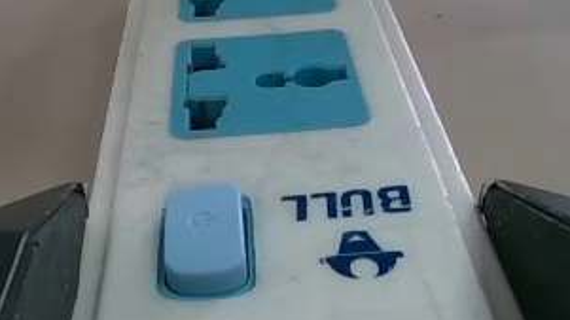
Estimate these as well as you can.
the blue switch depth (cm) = 9.9
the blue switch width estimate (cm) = 1.2
